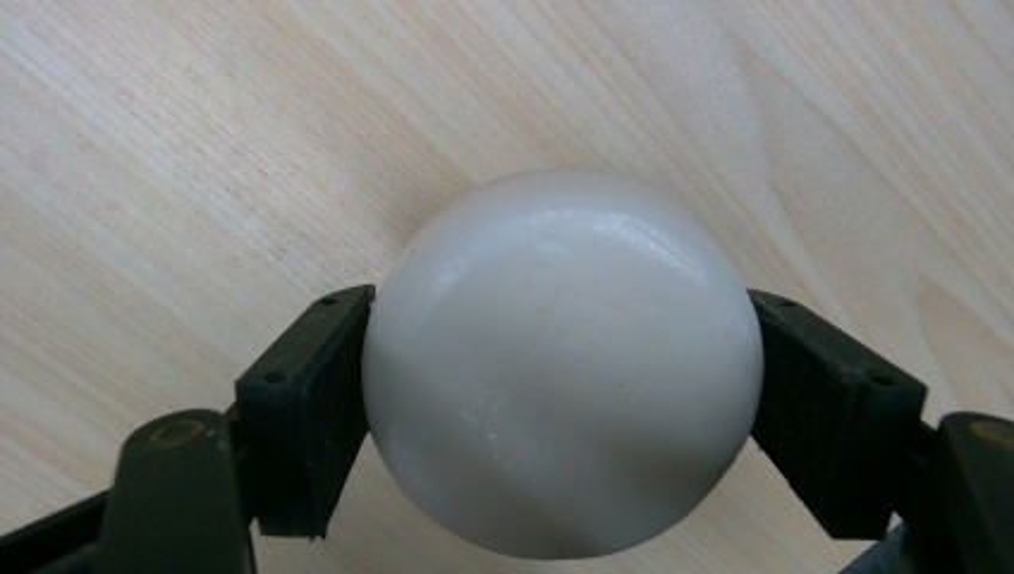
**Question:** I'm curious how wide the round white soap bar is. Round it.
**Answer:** Maybe 6 cm.

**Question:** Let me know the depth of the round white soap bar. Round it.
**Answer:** It's roughly 8 cm from the lens.

